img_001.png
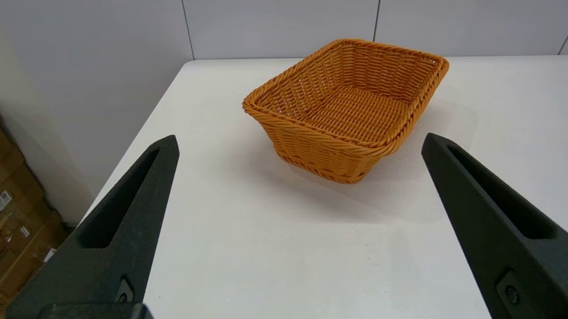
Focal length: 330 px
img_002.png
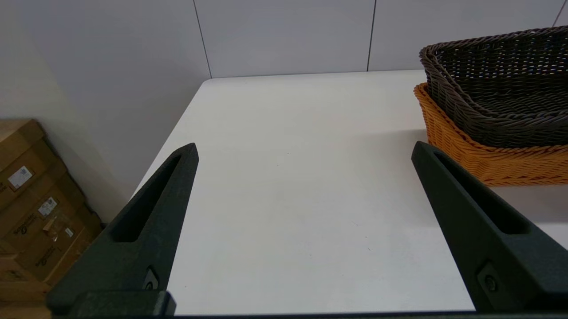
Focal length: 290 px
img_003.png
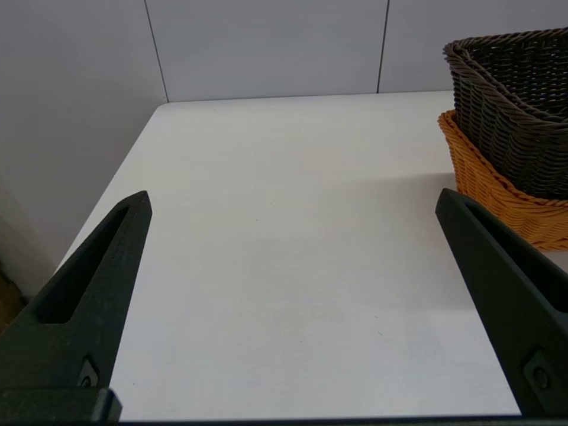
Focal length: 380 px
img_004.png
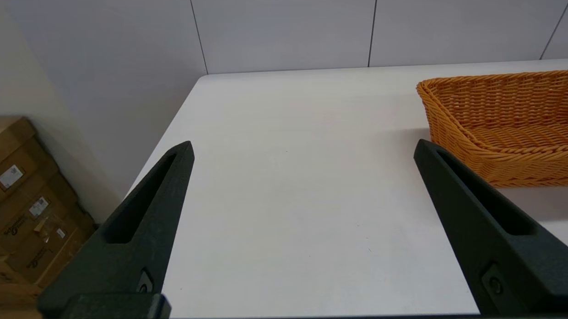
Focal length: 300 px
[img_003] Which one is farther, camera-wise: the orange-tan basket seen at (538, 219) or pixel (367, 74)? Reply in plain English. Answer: Pixel (367, 74) is more distant.
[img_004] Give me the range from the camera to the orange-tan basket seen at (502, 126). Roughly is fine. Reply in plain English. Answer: The orange-tan basket seen at (502, 126) sits about 47 cm away.
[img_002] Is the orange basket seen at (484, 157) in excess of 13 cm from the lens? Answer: yes
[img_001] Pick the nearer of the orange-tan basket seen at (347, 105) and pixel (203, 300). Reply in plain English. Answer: Pixel (203, 300).
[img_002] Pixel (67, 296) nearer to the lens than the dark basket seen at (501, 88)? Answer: yes
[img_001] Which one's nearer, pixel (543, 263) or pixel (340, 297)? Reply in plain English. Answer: Pixel (543, 263) is in front.
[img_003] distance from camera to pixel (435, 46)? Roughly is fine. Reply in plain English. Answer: That's 65 cm.
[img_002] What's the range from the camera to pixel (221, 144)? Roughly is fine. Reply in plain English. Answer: Pixel (221, 144) sits about 50 cm away.
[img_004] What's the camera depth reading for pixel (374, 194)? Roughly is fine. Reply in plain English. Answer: Close to 39 cm.
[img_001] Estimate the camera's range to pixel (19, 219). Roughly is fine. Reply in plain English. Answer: Approximately 91 cm.
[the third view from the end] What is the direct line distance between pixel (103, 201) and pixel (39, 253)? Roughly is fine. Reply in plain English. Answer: roughly 24 cm
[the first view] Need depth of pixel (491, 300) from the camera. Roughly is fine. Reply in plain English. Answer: 9 cm.
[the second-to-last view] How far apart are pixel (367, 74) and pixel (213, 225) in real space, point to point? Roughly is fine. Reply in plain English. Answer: roughly 42 cm
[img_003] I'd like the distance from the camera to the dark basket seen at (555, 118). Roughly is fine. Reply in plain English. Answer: Looks like 30 cm.
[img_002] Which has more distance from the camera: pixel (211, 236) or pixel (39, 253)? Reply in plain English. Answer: Pixel (39, 253), I'd say.
